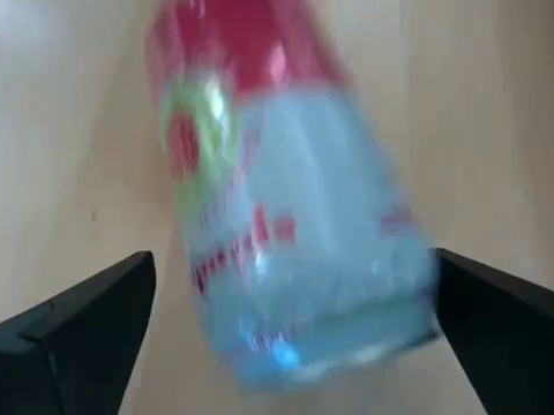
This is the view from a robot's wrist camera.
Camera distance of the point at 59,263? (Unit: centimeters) Its depth is about 14.2 cm.
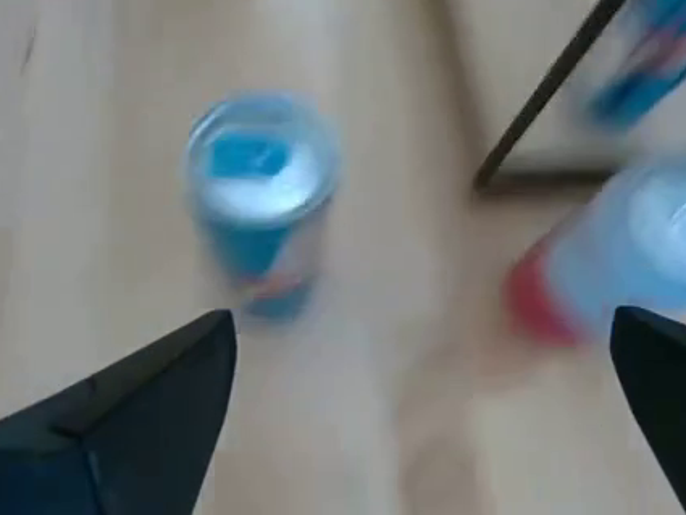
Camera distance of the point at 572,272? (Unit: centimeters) Its depth is about 23.4 cm.
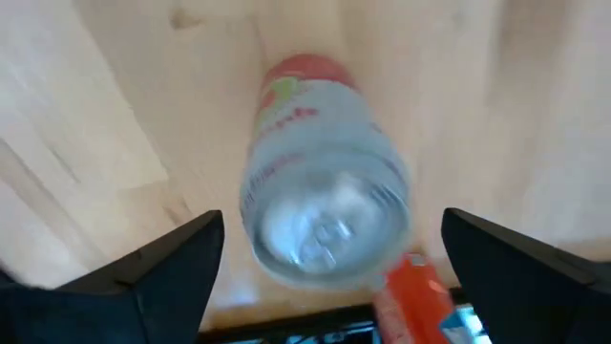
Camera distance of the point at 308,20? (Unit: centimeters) Its depth is about 18.2 cm.
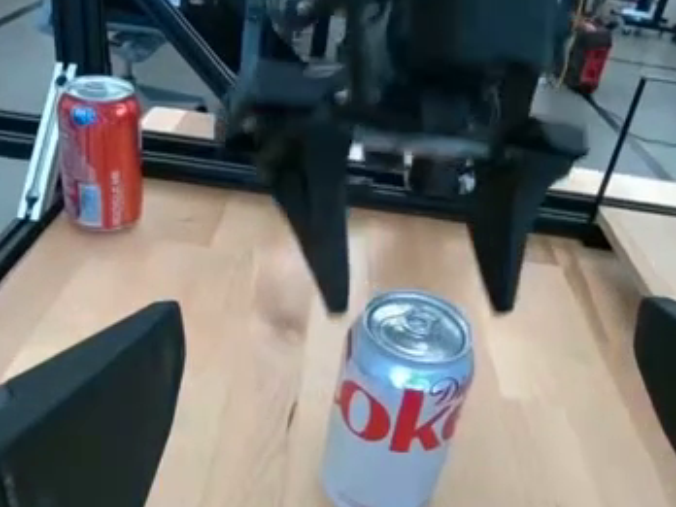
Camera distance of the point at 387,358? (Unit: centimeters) Its depth is about 29.0 cm.
